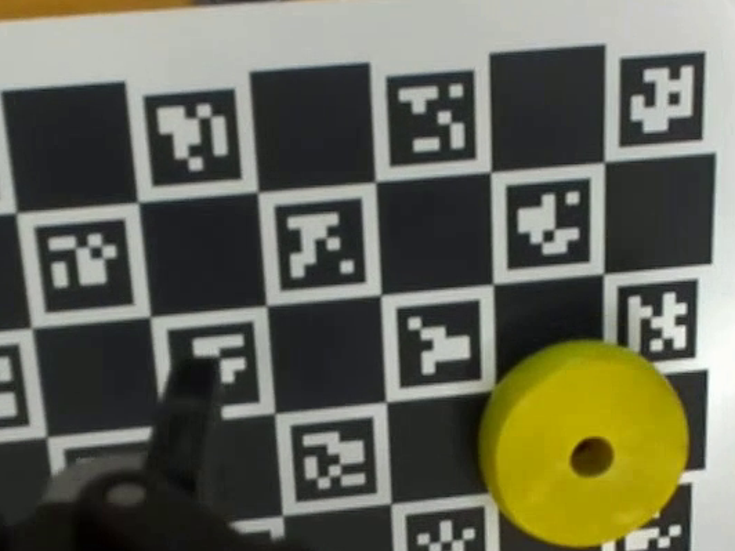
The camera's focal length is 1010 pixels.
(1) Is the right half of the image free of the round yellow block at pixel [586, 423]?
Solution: No.
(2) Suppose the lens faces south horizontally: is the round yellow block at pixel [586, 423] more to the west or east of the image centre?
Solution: West.
